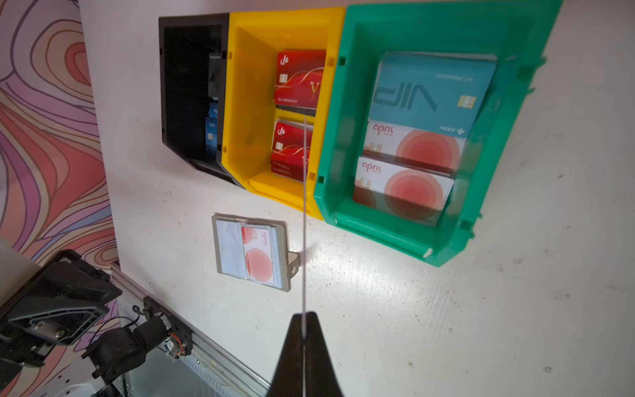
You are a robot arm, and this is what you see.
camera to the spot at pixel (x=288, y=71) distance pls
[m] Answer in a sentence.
From the lens, the spot at pixel (x=288, y=71) is about 0.258 m away.
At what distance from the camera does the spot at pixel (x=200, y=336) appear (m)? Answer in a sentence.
Seen from the camera, the spot at pixel (x=200, y=336) lies at a depth of 0.512 m.
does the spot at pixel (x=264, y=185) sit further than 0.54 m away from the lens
no
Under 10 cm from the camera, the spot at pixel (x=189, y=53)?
no
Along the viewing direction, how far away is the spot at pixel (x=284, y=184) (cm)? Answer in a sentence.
The camera sees the spot at pixel (x=284, y=184) at a depth of 28.0 cm.
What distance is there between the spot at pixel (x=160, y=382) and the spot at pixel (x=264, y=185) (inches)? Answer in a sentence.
The straight-line distance between the spot at pixel (x=160, y=382) and the spot at pixel (x=264, y=185) is 30.6 in.
